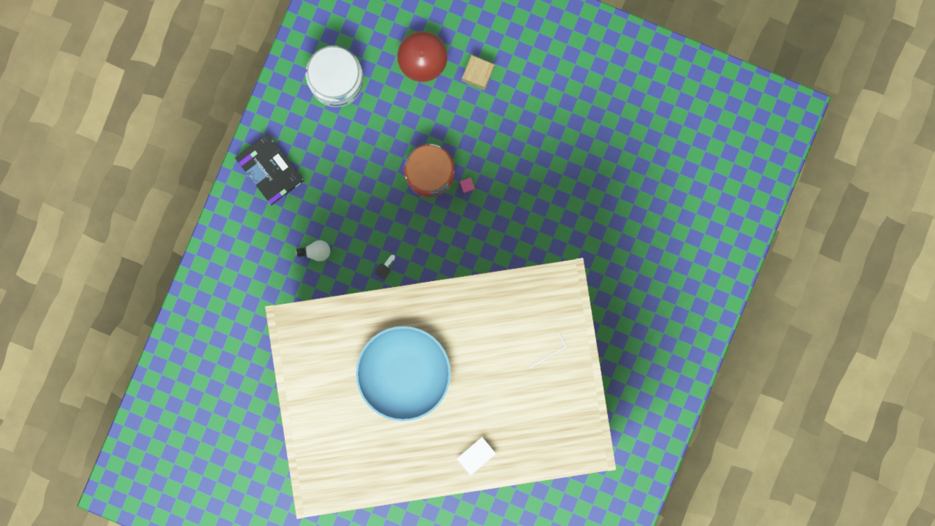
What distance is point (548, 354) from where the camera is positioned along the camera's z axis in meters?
3.319

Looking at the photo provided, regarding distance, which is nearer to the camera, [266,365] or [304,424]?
[304,424]

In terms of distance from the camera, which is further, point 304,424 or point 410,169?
point 410,169

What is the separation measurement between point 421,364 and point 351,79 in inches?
25.71

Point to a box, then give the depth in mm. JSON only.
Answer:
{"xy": [269, 169], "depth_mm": 3871}

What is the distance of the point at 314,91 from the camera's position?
12.522 ft

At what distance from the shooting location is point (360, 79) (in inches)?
150.36

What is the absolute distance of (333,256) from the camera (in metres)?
3.892

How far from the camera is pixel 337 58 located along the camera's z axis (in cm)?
380.1

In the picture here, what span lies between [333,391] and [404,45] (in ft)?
2.437

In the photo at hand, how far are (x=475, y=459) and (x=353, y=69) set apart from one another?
0.783 meters

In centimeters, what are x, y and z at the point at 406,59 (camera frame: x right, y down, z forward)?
(-9.5, -31.8, 384.0)

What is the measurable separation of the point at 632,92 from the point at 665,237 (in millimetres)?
237

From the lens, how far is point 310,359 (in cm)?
331.8

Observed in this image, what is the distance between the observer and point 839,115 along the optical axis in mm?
4720

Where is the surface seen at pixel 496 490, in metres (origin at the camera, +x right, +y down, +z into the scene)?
(0.045, 0.358, 3.874)

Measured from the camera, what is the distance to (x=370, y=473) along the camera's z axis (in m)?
3.311

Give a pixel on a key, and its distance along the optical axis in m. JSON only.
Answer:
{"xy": [384, 268], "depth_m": 3.888}

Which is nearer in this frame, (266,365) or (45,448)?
(266,365)
